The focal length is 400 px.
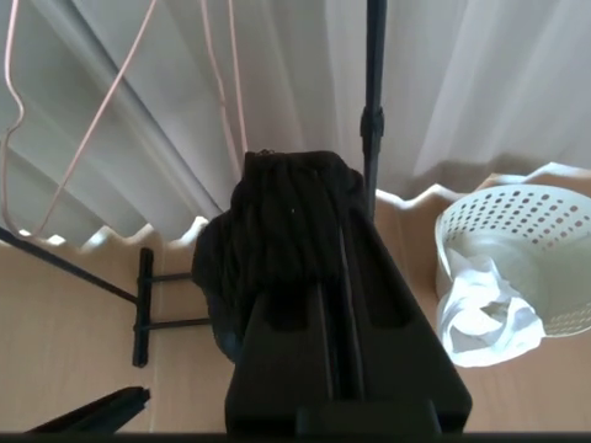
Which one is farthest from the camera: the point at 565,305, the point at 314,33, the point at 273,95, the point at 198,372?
the point at 198,372

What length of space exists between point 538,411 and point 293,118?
1.036m

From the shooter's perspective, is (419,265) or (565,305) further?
(419,265)

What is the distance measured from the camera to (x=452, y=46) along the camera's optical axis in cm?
78.3

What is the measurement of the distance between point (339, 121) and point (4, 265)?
56.13 inches

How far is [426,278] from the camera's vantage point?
4.229 ft

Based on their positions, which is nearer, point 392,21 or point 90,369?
point 392,21

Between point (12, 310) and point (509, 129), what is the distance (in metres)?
1.755

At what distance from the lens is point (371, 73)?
47.4 centimetres

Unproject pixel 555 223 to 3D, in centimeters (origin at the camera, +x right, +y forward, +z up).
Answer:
(71.2, 109.7, -0.5)

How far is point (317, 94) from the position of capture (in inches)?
36.36

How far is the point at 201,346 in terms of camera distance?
1308 mm

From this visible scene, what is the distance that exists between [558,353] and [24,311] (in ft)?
5.811

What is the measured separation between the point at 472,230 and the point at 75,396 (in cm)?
136.5

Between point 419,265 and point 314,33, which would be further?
point 419,265

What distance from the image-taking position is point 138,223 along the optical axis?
1402 mm

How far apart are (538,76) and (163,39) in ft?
2.641

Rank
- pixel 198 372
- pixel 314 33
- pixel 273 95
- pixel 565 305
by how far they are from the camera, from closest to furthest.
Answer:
pixel 314 33, pixel 273 95, pixel 565 305, pixel 198 372

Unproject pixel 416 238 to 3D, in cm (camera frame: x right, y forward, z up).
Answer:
(40.8, 135.3, -5.6)

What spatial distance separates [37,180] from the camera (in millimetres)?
1122

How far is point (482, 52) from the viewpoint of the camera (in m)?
0.828

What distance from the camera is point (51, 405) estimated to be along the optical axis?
1291 mm

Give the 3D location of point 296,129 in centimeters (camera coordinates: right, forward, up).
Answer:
(0.3, 106.8, 24.3)
